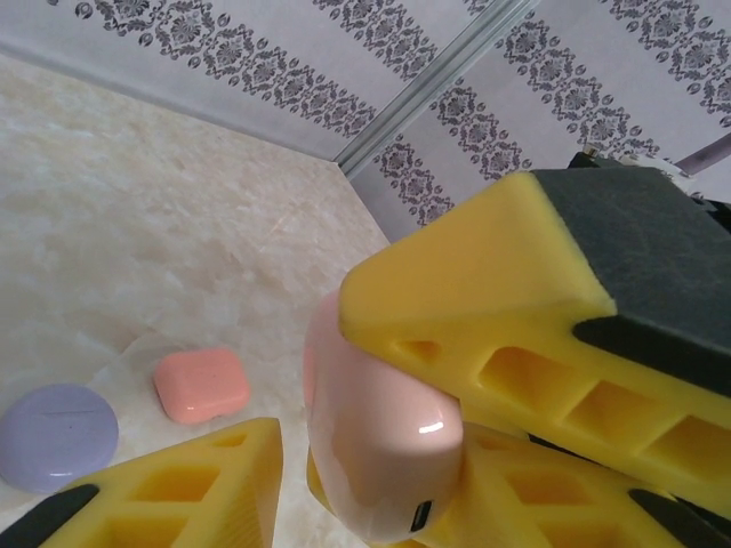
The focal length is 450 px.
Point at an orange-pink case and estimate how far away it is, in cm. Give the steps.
Position in the image: (201, 386)
Edges: (158, 396), (245, 371)
Span in the image = √((245 − 158)² + (396 − 371)²) = 91 px
Real span ≈ 5.7 cm
Depth = focal length × real span ÷ span in the image = 450 × 5.7 ÷ 91 = 28.2 cm
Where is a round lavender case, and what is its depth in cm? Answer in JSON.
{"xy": [55, 435], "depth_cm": 19.7}
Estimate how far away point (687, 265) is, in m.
0.053
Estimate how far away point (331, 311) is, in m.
0.082
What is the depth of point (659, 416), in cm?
5.6
